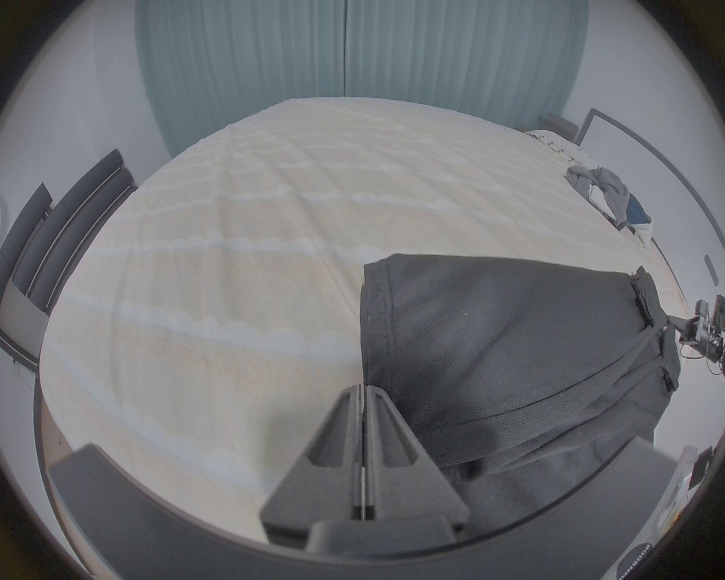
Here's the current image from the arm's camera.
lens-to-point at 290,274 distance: 13.3cm
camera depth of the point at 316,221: 16.4cm
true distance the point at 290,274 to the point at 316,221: 5.9cm
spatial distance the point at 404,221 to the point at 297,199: 10.9cm
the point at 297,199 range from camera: 18.3cm
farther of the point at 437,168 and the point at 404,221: The point at 437,168
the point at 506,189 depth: 23.5cm
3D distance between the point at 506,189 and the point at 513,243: 14.0cm
